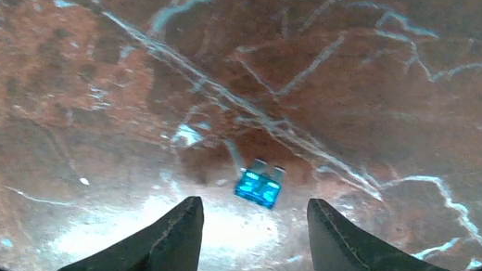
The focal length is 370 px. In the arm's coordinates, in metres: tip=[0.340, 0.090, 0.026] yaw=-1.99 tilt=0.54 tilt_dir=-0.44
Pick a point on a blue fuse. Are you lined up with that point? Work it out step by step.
Blue fuse: at (258, 186)
Spot straight below the gripper: (244, 192)
Offset right in the image ≈ 0.006 m
Offset up in the image ≈ 0.003 m
Image right, in the arm's axes = (cos(yaw), sin(yaw)) = (cos(-1.99), sin(-1.99)) = (-0.407, -0.913)
Image up, in the arm's axes = (-sin(yaw), cos(yaw)) = (0.913, -0.407)
Move = offset right × image right + offset up × image up = 0.006 × (-0.407, -0.913) + 0.003 × (0.913, -0.407) = (0.000, -0.007) m
Goal = tip + move = (0.340, 0.090) + (0.000, -0.007) = (0.340, 0.083) m
Length of the move = √(0.000² + (-0.007)²) = 0.007 m
Lined up (within 0.02 m)? 0.007 < 0.02, so yes
